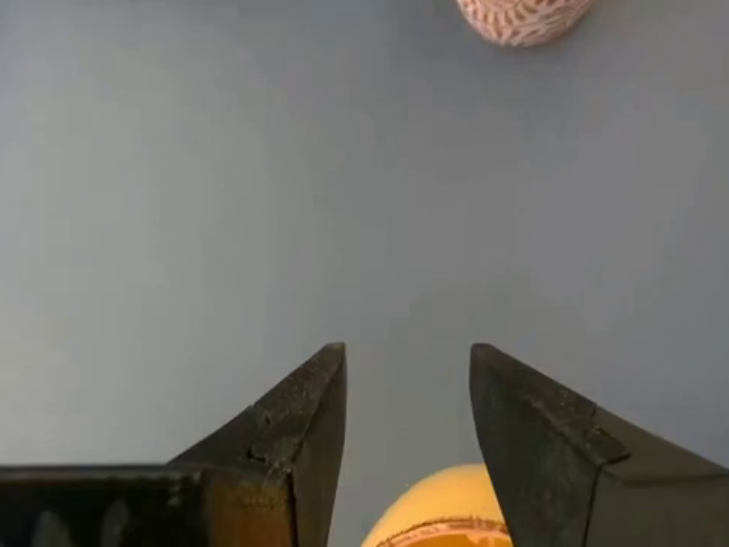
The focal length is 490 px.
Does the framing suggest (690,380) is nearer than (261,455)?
No

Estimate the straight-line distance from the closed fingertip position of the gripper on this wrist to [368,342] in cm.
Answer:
13.4

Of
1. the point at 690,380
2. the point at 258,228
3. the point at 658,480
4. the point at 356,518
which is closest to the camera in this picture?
the point at 658,480

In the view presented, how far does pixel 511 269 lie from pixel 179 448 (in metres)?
0.194

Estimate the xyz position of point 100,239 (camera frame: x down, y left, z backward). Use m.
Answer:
(-0.020, 0.154, -0.286)

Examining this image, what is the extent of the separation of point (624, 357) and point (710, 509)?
0.636 ft

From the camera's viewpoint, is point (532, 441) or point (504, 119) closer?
point (532, 441)

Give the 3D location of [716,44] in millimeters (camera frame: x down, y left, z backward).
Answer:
(-103, -158, -220)

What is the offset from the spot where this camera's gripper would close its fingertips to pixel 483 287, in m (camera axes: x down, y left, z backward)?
(-0.013, -0.046, -0.123)

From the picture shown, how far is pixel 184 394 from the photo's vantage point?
0.263 metres

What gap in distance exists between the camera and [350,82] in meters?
0.260

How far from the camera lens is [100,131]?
29.4cm

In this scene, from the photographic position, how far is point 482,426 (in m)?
0.096

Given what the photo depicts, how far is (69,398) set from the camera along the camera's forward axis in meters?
0.279

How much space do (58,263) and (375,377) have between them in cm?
20.3

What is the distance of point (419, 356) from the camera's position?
0.236m

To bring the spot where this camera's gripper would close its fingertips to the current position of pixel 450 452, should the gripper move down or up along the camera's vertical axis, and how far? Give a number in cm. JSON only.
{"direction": "down", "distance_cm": 6.3}

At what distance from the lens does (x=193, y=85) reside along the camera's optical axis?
0.283 m

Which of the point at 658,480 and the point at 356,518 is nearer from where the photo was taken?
the point at 658,480

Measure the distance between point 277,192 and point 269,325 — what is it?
0.233ft

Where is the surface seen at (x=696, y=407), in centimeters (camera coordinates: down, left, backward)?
(5.7, -14.1, -20.7)

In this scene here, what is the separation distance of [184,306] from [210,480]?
0.816ft

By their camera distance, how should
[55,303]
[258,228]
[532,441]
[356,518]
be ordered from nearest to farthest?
[532,441], [356,518], [258,228], [55,303]

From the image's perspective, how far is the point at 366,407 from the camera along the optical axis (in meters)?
0.239

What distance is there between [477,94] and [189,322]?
191mm

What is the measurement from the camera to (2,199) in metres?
0.306

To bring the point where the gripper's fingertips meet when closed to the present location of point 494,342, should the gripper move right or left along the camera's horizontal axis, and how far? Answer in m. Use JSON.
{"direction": "right", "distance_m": 0.050}
